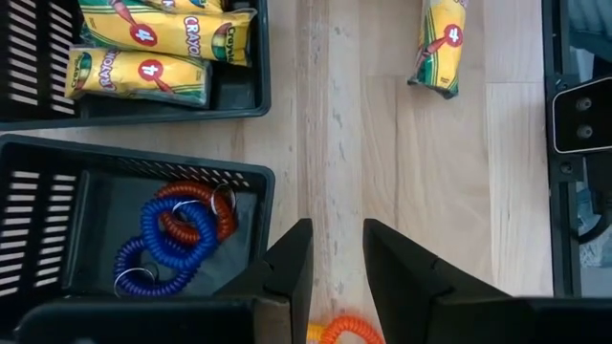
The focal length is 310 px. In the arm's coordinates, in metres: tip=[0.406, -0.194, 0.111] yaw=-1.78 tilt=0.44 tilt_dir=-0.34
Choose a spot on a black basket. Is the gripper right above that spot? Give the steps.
Black basket: at (41, 27)
Where the gripper would land: (313, 215)
Gap right in the picture ≈ -0.176 m
Gap up in the picture ≈ 0.122 m
Picture right, in the arm's axes = (cos(yaw), sin(yaw)) = (cos(-1.78), sin(-1.78)) = (-0.208, -0.978)
Picture up, in the arm's axes = (-sin(yaw), cos(yaw)) = (0.978, -0.208)
Move = gap right × picture right + gap up × picture up = -0.176 × (-0.208, -0.978) + 0.122 × (0.978, -0.208) = (0.156, 0.147) m
Target = tip + move = (0.406, -0.194) + (0.156, 0.147) = (0.562, -0.047) m
Length of the move = √(0.156² + 0.147²) = 0.214 m
Lined up (within 0.02 m)? 0.214 ≥ 0.02, so no
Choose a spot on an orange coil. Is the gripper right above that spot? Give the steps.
Orange coil: at (182, 230)
Where the gripper would land: (313, 215)
Gap right in the picture ≈ -0.090 m
Gap up in the picture ≈ -0.009 m
Picture right, in the arm's axes = (cos(yaw), sin(yaw)) = (cos(-1.78), sin(-1.78)) = (-0.208, -0.978)
Picture up, in the arm's axes = (-sin(yaw), cos(yaw)) = (0.978, -0.208)
Move = gap right × picture right + gap up × picture up = -0.090 × (-0.208, -0.978) + (-0.009) × (0.978, -0.208) = (0.010, 0.090) m
Target = tip + move = (0.406, -0.194) + (0.010, 0.090) = (0.416, -0.104) m
Length of the move = √(0.010² + 0.090²) = 0.091 m
Lined up (within 0.02 m)? 0.091 ≥ 0.02, so no
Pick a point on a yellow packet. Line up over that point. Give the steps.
Yellow packet: at (121, 75)
Where the gripper would land: (313, 215)
Gap right in the picture ≈ -0.124 m
Gap up in the picture ≈ 0.091 m
Picture right, in the arm's axes = (cos(yaw), sin(yaw)) = (cos(-1.78), sin(-1.78)) = (-0.208, -0.978)
Picture up, in the arm's axes = (-sin(yaw), cos(yaw)) = (0.978, -0.208)
Move = gap right × picture right + gap up × picture up = -0.124 × (-0.208, -0.978) + 0.091 × (0.978, -0.208) = (0.115, 0.102) m
Target = tip + move = (0.406, -0.194) + (0.115, 0.102) = (0.521, -0.092) m
Length of the move = √(0.115² + 0.102²) = 0.154 m
Lined up already (within 0.02 m)? 0.154 ≥ 0.02, so no
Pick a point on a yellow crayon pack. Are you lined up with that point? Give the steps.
Yellow crayon pack: at (130, 25)
Where the gripper would land: (313, 215)
Gap right in the picture ≈ -0.110 m
Gap up in the picture ≈ 0.113 m
Picture right, in the arm's axes = (cos(yaw), sin(yaw)) = (cos(-1.78), sin(-1.78)) = (-0.208, -0.978)
Picture up, in the arm's axes = (-sin(yaw), cos(yaw)) = (0.978, -0.208)
Move = gap right × picture right + gap up × picture up = -0.110 × (-0.208, -0.978) + 0.113 × (0.978, -0.208) = (0.133, 0.084) m
Target = tip + move = (0.406, -0.194) + (0.133, 0.084) = (0.539, -0.110) m
Length of the move = √(0.133² + 0.084²) = 0.157 m
Lined up (within 0.02 m)? 0.157 ≥ 0.02, so no
